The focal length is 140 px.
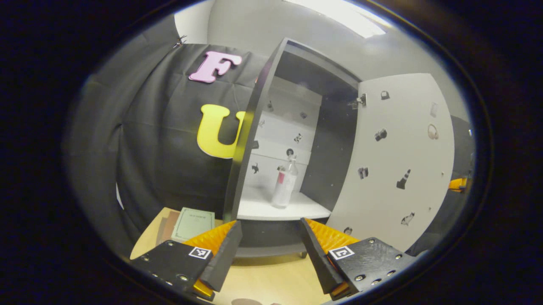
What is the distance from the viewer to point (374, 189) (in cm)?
31.0

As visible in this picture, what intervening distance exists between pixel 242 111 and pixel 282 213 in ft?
2.207

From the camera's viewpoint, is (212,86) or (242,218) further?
(212,86)

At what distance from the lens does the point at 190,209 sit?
22.73 inches

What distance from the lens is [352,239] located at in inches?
3.22

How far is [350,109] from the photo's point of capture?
479 millimetres

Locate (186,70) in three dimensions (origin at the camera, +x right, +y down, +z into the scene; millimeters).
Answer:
(-558, -628, 595)

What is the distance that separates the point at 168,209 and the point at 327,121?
43.90 inches

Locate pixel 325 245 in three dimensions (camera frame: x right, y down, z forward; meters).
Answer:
(0.046, 0.087, 0.082)

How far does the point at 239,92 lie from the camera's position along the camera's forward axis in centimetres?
76.2

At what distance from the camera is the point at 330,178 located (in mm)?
526

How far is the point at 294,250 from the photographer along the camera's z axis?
0.425 metres

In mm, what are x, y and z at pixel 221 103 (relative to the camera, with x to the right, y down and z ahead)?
(-295, -347, 724)

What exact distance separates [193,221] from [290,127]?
714 mm

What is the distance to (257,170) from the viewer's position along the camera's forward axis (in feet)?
2.083

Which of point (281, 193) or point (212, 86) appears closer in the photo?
point (281, 193)

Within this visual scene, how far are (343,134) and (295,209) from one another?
1.292ft

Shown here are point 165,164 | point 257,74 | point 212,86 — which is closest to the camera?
point 165,164

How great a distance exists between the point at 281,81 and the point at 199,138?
1.875 feet

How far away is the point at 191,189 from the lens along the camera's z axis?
686 millimetres

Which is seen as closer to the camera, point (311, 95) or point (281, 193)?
point (281, 193)

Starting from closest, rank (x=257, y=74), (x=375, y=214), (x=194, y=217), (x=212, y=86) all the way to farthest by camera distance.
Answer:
(x=375, y=214), (x=194, y=217), (x=212, y=86), (x=257, y=74)

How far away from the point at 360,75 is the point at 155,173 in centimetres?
120.6
